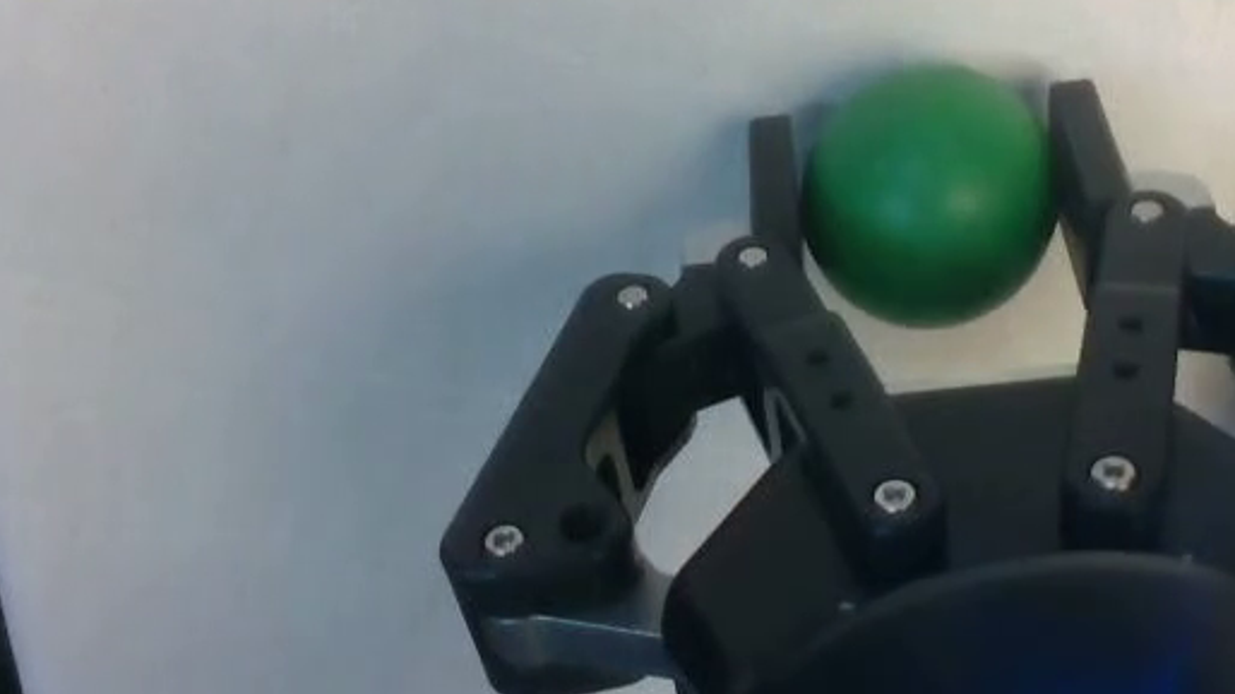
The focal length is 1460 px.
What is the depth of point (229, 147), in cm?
26.5
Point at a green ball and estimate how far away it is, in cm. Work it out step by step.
Pixel: (923, 193)
Opposite edges: (931, 63), (931, 325)
Size in pixels = 325 − 63 = 262 px
Actual size ≈ 4.4 cm
Distance from the camera = focal length × actual size ÷ size in pixels = 1460 × 4.4 ÷ 262 = 24.5 cm
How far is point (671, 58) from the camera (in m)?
0.255
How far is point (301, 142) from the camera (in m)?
0.265
